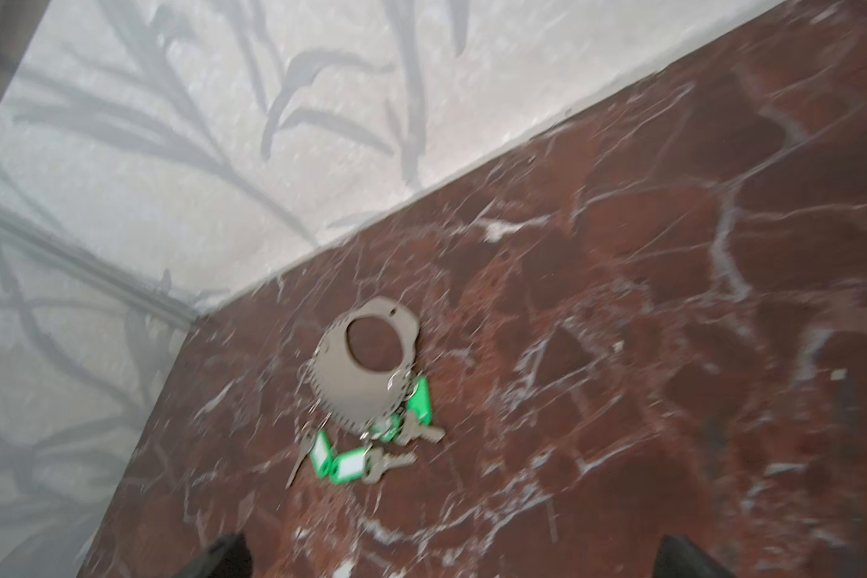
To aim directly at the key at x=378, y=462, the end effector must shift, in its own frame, down.
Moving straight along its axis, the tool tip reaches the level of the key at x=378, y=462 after 190 mm.
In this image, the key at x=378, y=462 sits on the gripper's left.
